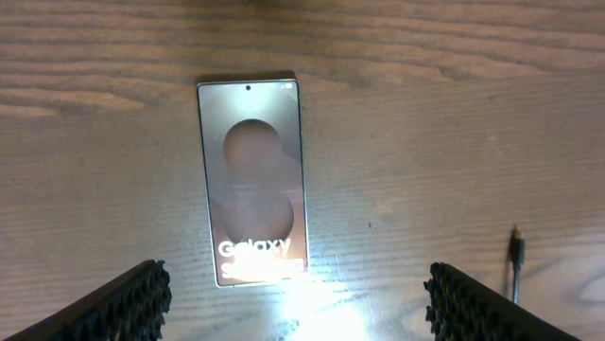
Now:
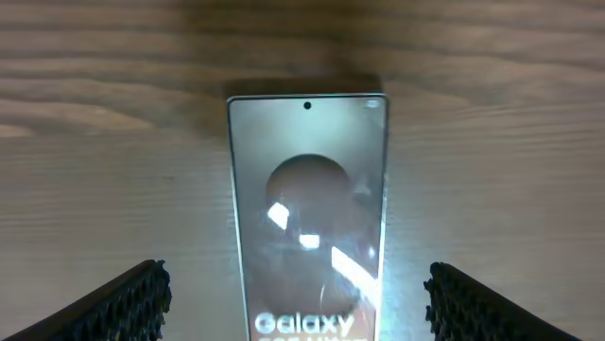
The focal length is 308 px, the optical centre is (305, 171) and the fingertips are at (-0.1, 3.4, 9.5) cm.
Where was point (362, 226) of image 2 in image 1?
[290, 170]
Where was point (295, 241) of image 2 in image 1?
[244, 182]
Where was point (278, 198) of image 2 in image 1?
[231, 151]
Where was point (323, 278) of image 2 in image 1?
[266, 210]
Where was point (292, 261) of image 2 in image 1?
[243, 198]
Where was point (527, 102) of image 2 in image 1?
[388, 86]
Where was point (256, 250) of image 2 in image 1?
[218, 191]
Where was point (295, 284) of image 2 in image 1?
[246, 217]
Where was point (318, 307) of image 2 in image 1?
[264, 233]
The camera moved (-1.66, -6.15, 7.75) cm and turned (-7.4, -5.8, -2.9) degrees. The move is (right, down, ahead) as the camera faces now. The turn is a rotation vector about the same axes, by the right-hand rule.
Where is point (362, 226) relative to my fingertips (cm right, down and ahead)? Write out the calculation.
In image 1: (290, 170)
Lens distortion: small
Without the rotation = (290, 170) rotated by (7.4, 5.8, 2.9) degrees = (322, 130)
Parallax in y = 130 - 226 = -96 px
Pixels from centre = 130 - 171 = -41 px
Depth = (focal length × move down - pixels from centre × move ahead) / parallax = (308 × (-6.15) - (-41) × 7.75) / (-96) = (-1894.2 - (-317.75)) / (-96) = -1576.45 / (-96) = 16.4 cm
Right of the camera = (x - centre x) × depth / focal length = (362 - 305) × 16.4 / 308 = 3.0 cm
Down from the camera = (y - centre y) × depth / focal length = (226 - 171) × 16.4 / 308 = 2.9 cm
From the fingertips = (right, down, depth) - fingertips = (3.0, 2.9, 16.4) - (-0.1, 3.4, 9.5) = (3.1, -0.5, 6.9) cm
Between the fingers? no
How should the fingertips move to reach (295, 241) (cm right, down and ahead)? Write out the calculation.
In image 1: (244, 182)
Lens distortion: small
Without the rotation = (244, 182) rotated by (7.4, 5.8, 2.9) degrees = (276, 140)
Parallax in y = 140 - 241 = -101 px
Pixels from centre = 140 - 171 = -31 px
Depth = (focal length × move down - pixels from centre × move ahead) / parallax = (308 × (-6.15) - (-31) × 7.75) / (-101) = (-1894.2 - (-240.25)) / (-101) = -1653.95 / (-101) = 16.4 cm
Right of the camera = (x - centre x) × depth / focal length = (295 - 305) × 16.4 / 308 = -0.5 cm
Down from the camera = (y - centre y) × depth / focal length = (241 - 171) × 16.4 / 308 = 3.7 cm
From the fingertips = (right, down, depth) - fingertips = (-0.5, 3.7, 16.4) - (-0.1, 3.4, 9.5) = (-0.4, 0.3, 6.9) cm
Between the fingers? no
